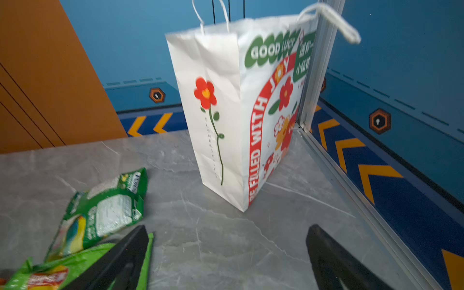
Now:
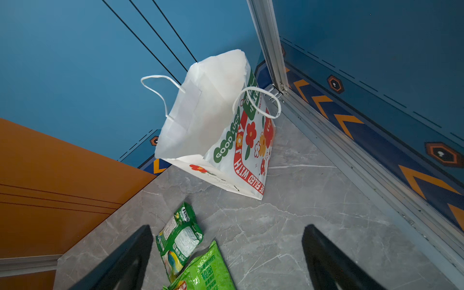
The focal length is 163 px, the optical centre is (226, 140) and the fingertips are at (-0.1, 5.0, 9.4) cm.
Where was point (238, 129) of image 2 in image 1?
[285, 57]
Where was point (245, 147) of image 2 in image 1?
[277, 95]
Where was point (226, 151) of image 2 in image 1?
[265, 59]
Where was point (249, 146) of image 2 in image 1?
[278, 103]
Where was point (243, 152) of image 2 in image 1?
[272, 97]
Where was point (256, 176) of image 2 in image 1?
[260, 161]
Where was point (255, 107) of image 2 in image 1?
[300, 74]
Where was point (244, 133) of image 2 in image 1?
[284, 76]
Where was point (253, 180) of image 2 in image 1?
[256, 163]
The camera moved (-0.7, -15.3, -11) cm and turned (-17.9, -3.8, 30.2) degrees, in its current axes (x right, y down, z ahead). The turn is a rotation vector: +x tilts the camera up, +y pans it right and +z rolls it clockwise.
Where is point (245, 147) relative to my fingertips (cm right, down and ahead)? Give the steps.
Match in image 1: (277, 95)
Lens distortion: small
Without the rotation = (277, 95) rotated by (17.9, 3.8, -30.2) degrees = (248, 5)
Shift in y = 5 − 147 = -142 px
Pixels from centre = 5 − 140 = -135 px
Depth = (focal length × move down − pixels from centre × move ahead) ÷ shift = (163 × (-15.3) − (-135) × (-11)) ÷ (-142) = (-2493.9 − 1485) ÷ (-142) = -3978.9 ÷ (-142) = 28.0 cm
Right of the camera = (x − centre x) × depth ÷ focal length = (245 − 226) × 28.0 ÷ 163 = 3.3 cm
Down from the camera = (y − centre y) × depth ÷ focal length = (147 − 140) × 28.0 ÷ 163 = 1.2 cm
Offset = (right, down, depth) − fingertips = (3.3, 1.2, 28.0) − (-0.1, 5.0, 9.4) = (3.4, -3.8, 18.6) cm
If I closed now, would that point be between the fingertips? no
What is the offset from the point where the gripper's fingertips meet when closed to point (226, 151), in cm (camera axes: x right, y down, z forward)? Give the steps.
Match in image 1: (265, 59)
Lens distortion: small
Without the rotation = (265, 59) rotated by (17.9, 3.8, -30.2) degrees = (213, -34)
Shift in y = -34 − 151 = -185 px
Pixels from centre = -34 − 140 = -174 px
Depth = (focal length × move down − pixels from centre × move ahead) ÷ shift = (163 × (-15.3) − (-174) × (-11)) ÷ (-185) = (-2493.9 − 1914) ÷ (-185) = -4407.9 ÷ (-185) = 23.8 cm
Right of the camera = (x − centre x) × depth ÷ focal length = (226 − 226) × 23.8 ÷ 163 = 0.0 cm
Down from the camera = (y − centre y) × depth ÷ focal length = (151 − 140) × 23.8 ÷ 163 = 1.6 cm
Offset = (right, down, depth) − fingertips = (0.0, 1.6, 23.8) − (-0.1, 5.0, 9.4) = (0.1, -3.4, 14.4) cm
If I closed now, would that point be between the fingertips? no
